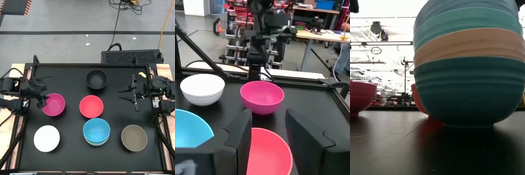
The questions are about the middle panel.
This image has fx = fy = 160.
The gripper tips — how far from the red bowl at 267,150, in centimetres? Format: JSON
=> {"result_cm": 30.7}
